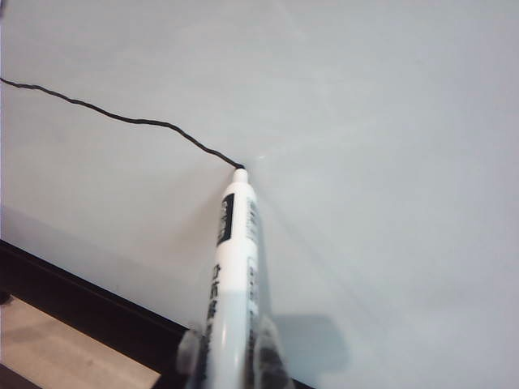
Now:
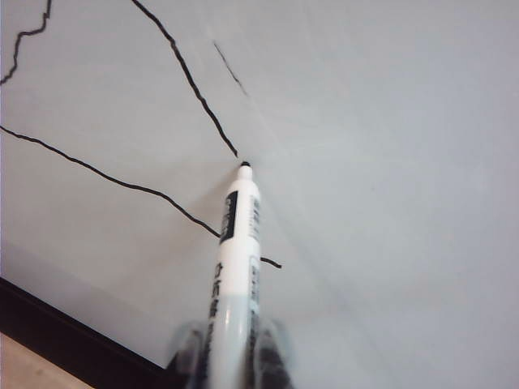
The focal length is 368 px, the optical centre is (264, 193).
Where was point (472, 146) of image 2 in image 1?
out of view
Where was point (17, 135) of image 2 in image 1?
[17, 85]
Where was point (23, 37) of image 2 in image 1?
out of view
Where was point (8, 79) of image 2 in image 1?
[0, 21]
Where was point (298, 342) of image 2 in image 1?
[337, 281]
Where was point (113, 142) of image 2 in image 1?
[111, 69]
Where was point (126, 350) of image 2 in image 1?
[155, 315]
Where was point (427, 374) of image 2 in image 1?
[497, 301]
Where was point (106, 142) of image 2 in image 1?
[104, 71]
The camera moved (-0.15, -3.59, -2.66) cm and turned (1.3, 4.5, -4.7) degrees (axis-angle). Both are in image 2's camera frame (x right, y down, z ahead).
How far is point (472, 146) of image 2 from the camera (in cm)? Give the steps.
Same point in image 1: out of view, so can't triangulate
Estimated depth ≈ 13.6 cm
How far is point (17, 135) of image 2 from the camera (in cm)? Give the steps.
Same point in image 1: (17, 85)
Lens distortion: small
Corrected for the turn = (17, 85) rotated by (-1.3, -4.5, 4.7) degrees = (-15, 66)
Parallax in y = 66 - 135 = -69 px
Pixels from centre = 66 - 193 = -127 px
Depth = (focal length * move down - pixels from centre * move ahead) / parallax = (368 * (-3.59) - (-127) * (-2.66)) / (-69) = (-1321.12 - 337.82) / (-69) = -1658.94 / (-69) = 24.0 cm
